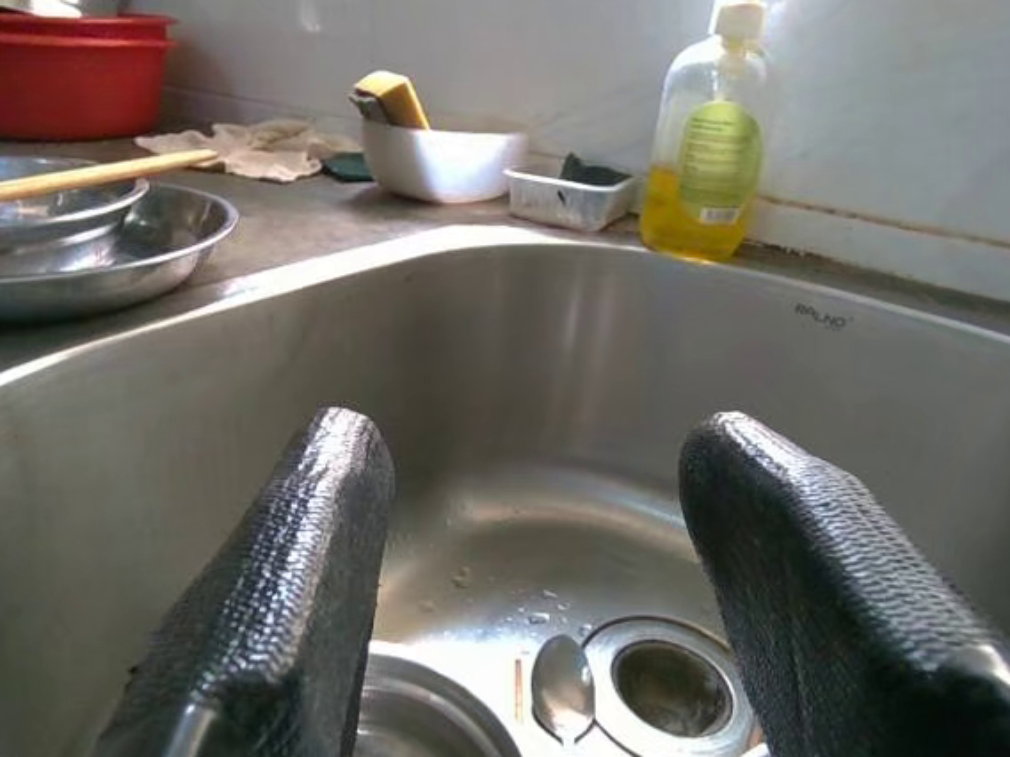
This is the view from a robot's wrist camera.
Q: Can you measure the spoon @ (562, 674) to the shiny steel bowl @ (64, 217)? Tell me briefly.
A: Straight-line distance, the spoon @ (562, 674) to the shiny steel bowl @ (64, 217): 347 mm.
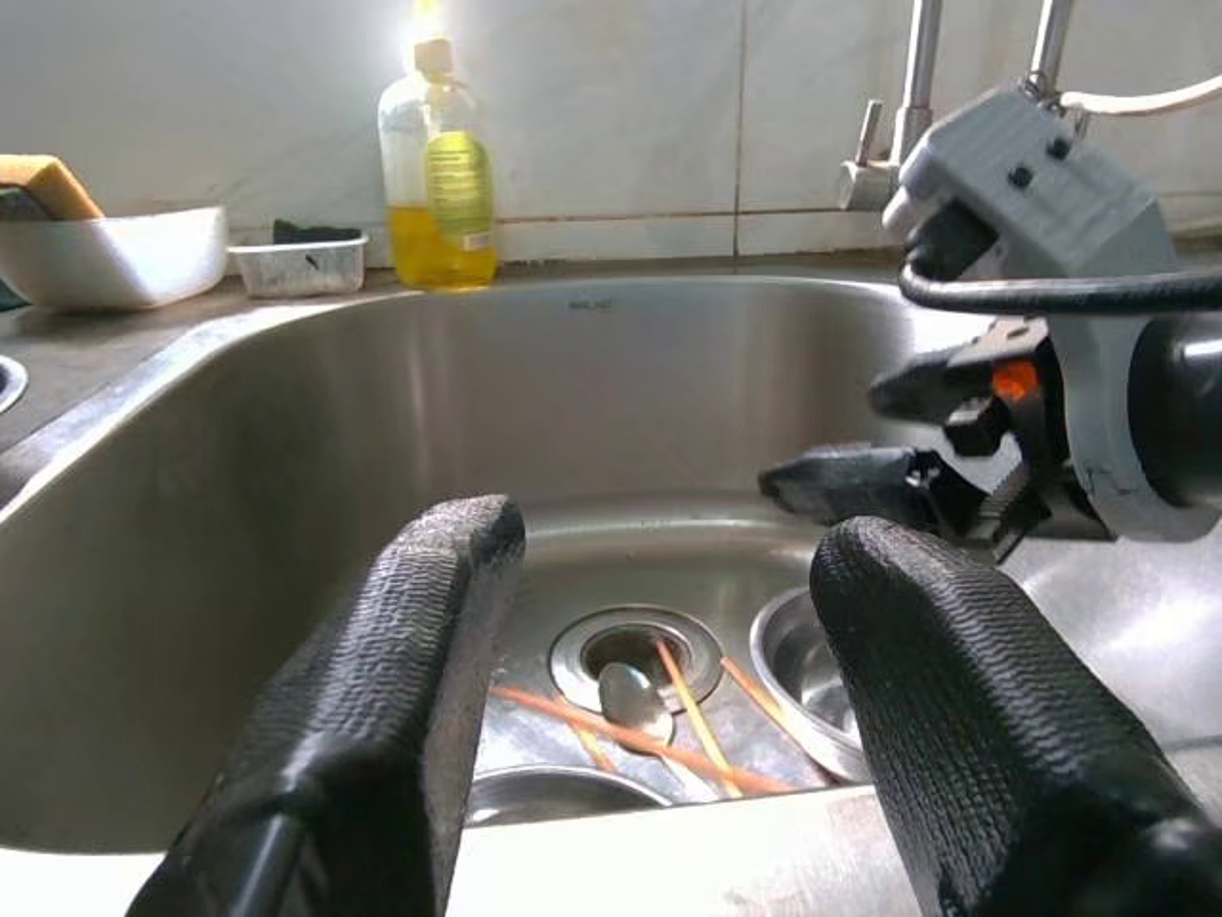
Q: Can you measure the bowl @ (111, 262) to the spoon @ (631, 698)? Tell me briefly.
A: Straight-line distance, the bowl @ (111, 262) to the spoon @ (631, 698): 392 mm.
